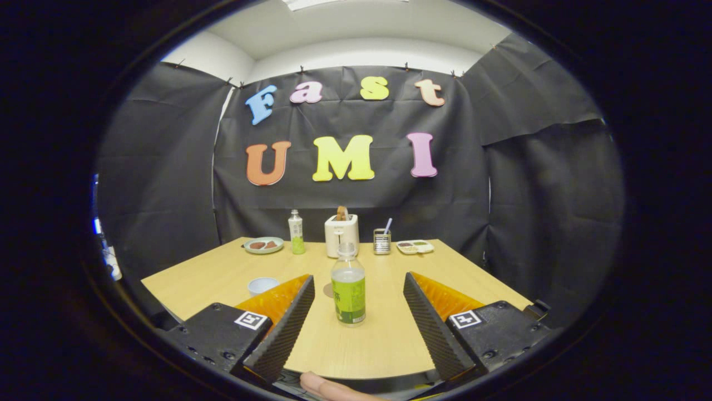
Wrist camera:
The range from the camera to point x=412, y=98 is 95.0 centimeters.
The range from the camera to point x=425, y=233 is 98.6 centimeters.
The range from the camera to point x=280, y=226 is 96.0 centimeters.
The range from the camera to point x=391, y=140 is 96.8 centimeters.
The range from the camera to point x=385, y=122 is 96.6 centimeters.
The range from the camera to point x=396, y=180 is 96.6 centimeters.
